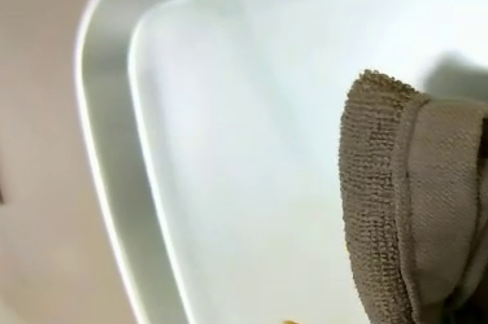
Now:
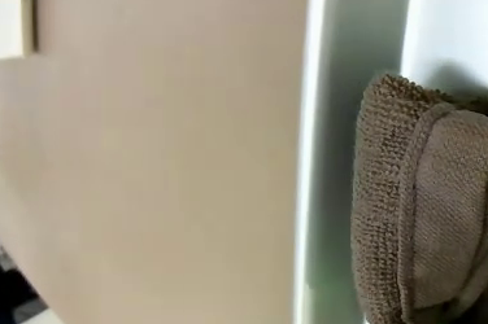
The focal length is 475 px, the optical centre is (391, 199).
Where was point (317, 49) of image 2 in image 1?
[102, 175]
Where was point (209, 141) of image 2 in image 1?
[102, 238]
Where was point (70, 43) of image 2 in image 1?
[20, 192]
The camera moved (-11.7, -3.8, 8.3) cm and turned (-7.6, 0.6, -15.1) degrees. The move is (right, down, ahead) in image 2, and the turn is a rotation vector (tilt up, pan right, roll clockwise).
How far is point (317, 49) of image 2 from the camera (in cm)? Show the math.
Match in image 1: (102, 175)
Lens distortion: too large to triangulate
Estimated depth ~ 11.9 cm
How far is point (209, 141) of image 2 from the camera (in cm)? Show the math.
Match in image 1: (102, 238)
Lens distortion: too large to triangulate
Estimated depth ~ 19.6 cm
